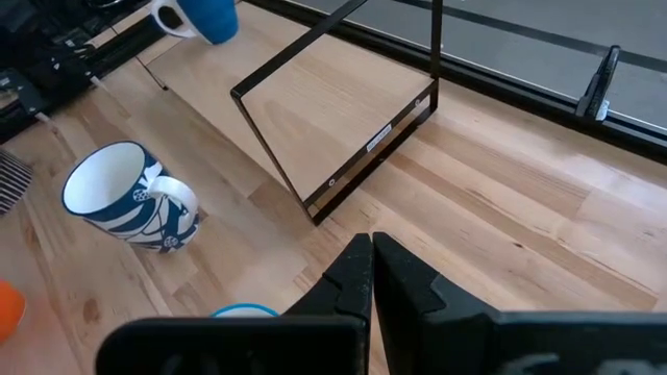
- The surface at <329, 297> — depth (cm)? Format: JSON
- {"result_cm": 6}
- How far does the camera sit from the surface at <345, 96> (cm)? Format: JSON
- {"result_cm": 38}
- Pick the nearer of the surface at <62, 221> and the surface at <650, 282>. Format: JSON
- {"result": "surface at <650, 282>"}
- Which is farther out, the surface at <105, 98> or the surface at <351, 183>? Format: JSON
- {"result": "surface at <105, 98>"}
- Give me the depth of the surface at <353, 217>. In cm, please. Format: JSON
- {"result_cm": 35}
